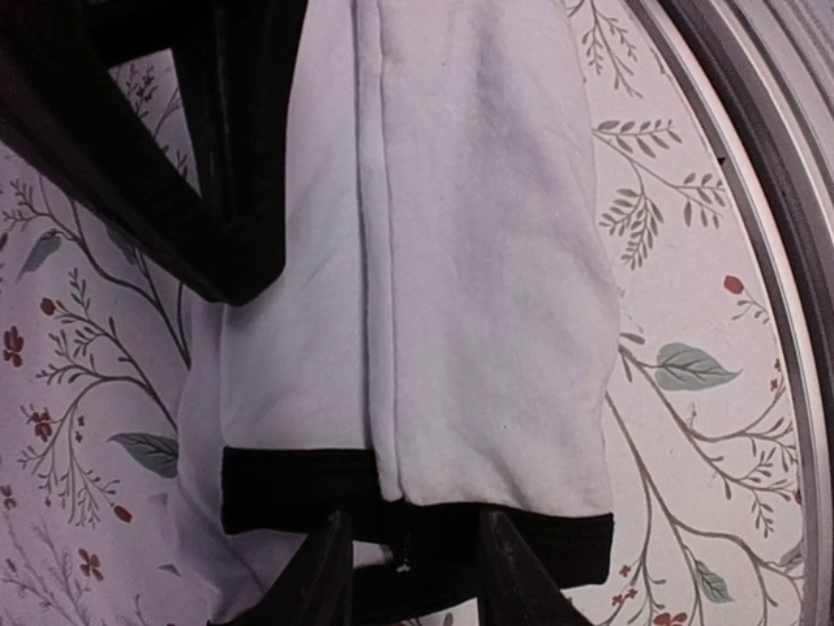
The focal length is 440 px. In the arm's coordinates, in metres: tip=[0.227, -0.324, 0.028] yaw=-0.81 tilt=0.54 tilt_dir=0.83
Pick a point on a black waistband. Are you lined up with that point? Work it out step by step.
Black waistband: pixel (279, 489)
Spot straight below the gripper: (415, 530)
Offset right in the image ≈ -0.031 m
Offset up in the image ≈ 0.011 m
Image right, in the arm's axes = (cos(yaw), sin(yaw)) = (cos(-0.81), sin(-0.81)) = (0.689, -0.724)
Image up, in the arm's axes = (-sin(yaw), cos(yaw)) = (0.724, 0.689)
Move = offset right · image right + offset up · image up = -0.031 · (0.689, -0.724) + 0.011 · (0.724, 0.689) = (-0.013, 0.030) m
New position = tip + move = (0.227, -0.324) + (-0.013, 0.030) = (0.214, -0.294) m
Length of the move = √((-0.013)² + 0.030²) = 0.033 m
Lined up (within 0.02 m)? 0.033 ≥ 0.02, so no
